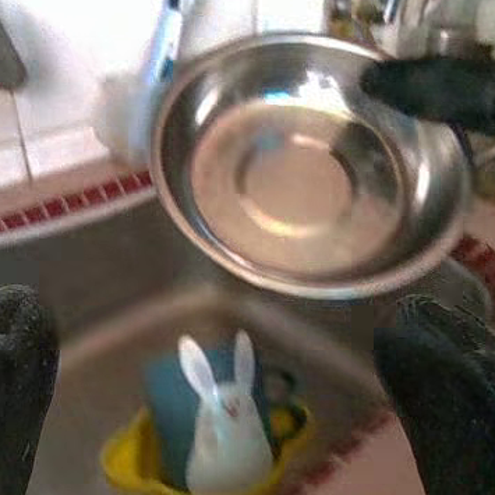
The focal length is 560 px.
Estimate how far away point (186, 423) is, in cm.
35.5
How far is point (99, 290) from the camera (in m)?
0.530
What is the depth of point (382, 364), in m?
0.100
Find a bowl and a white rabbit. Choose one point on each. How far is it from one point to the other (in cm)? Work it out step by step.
Bowl: pixel (320, 193), depth ≈ 28.5 cm
White rabbit: pixel (230, 458), depth ≈ 34.8 cm
Offset across the image ≈ 15.9 cm
Depth offset = 34.8 - 28.5 = 6.3 cm
Distance = √(offset across the image² + depth offset²) = √(15.9² + 6.3²) = 17.1 cm
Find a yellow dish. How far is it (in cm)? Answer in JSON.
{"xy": [131, 453], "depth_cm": 38.4}
